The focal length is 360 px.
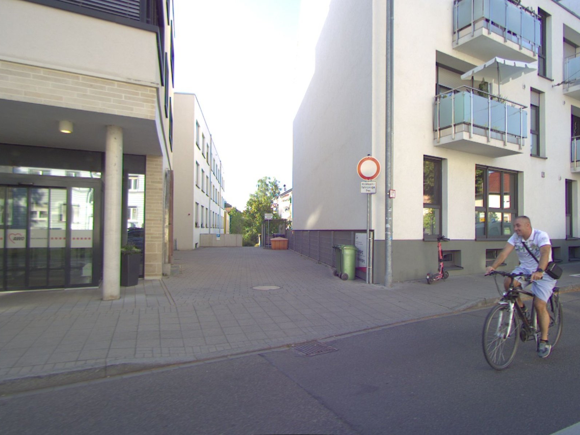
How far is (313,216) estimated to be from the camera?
16637 millimetres

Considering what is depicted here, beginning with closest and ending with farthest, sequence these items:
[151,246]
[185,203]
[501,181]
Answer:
[151,246]
[501,181]
[185,203]

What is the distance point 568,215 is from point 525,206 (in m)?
3.85

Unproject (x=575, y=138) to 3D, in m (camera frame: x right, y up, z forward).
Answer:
(13.62, 3.63, 16.70)

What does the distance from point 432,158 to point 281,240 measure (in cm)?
1926

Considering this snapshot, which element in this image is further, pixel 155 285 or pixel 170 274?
pixel 170 274

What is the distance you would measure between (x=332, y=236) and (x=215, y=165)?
1494 inches

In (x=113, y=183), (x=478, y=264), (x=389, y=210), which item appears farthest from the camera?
(x=478, y=264)

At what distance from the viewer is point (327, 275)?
41.0ft

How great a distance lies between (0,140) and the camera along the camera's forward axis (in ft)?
23.9

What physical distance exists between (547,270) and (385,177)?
4.91 m

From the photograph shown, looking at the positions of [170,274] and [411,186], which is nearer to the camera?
[411,186]

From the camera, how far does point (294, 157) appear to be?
2287cm

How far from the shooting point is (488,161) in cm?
1186

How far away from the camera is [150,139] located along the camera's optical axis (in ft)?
23.7

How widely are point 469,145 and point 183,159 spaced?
2050 centimetres

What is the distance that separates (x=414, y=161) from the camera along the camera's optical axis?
32.9 feet

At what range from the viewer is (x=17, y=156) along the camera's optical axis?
8.82m

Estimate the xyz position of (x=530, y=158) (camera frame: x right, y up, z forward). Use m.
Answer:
(9.03, 2.11, 13.18)

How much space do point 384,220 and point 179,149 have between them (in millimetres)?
20340

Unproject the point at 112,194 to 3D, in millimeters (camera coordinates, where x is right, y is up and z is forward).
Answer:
(-3451, 420, 7057)

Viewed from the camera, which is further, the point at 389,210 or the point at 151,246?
the point at 151,246

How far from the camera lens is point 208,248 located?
97.2 feet
